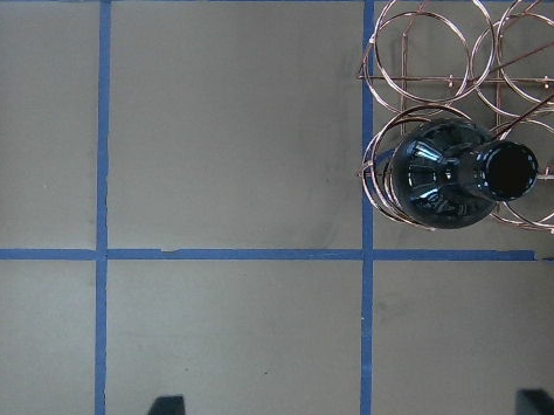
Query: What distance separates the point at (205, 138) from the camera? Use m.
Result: The depth is 0.498 m.
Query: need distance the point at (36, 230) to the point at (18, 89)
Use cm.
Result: It comes to 13.1 cm.
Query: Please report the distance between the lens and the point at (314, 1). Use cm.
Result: 49.1 cm.
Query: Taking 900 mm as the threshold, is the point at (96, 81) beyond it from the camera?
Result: no
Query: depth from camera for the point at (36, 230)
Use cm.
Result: The depth is 50.9 cm.
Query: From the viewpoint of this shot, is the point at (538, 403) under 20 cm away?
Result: yes
